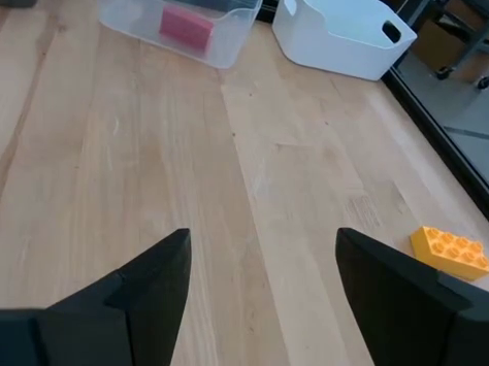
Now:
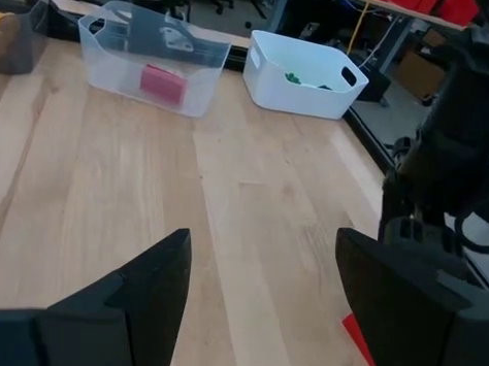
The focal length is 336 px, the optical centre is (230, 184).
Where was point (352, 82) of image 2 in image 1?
[395, 39]
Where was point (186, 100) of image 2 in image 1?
[212, 48]
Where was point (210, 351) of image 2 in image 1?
[257, 338]
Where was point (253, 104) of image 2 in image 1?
[285, 58]
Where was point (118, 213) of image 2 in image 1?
[141, 173]
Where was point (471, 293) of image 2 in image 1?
on the gripper
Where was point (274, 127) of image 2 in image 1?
[309, 84]
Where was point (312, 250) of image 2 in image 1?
[360, 222]
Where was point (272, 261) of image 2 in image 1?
[319, 234]
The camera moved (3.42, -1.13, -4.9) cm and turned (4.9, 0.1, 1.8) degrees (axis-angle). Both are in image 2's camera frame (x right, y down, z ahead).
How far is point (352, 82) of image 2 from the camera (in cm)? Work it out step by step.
Same point in image 1: (395, 39)
Lens distortion: small
Without the rotation = (395, 39) rotated by (-4.9, -0.1, -1.8) degrees = (385, 67)
Shift in x = 385 - 352 = 33 px
Pixels from centre = 385 - 230 = 155 px
Depth = (focal length × move right - pixels from centre × move ahead) / shift = (336 × 3.42 - 155 × (-4.9)) / 33 = (1149.12 - (-759.5)) / 33 = 1908.62 / 33 = 57.8 cm
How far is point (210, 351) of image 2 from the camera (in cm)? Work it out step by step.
Same point in image 1: (257, 338)
Lens distortion: small
Without the rotation = (257, 338) rotated by (-4.9, -0.1, -1.8) degrees = (263, 373)
Shift in x = 263 - 210 = 53 px
Pixels from centre = 263 - 230 = 33 px
Depth = (focal length × move right - pixels from centre × move ahead) / shift = (336 × 3.42 - 33 × (-4.9)) / 53 = (1149.12 - (-161.7)) / 53 = 1310.82 / 53 = 24.7 cm
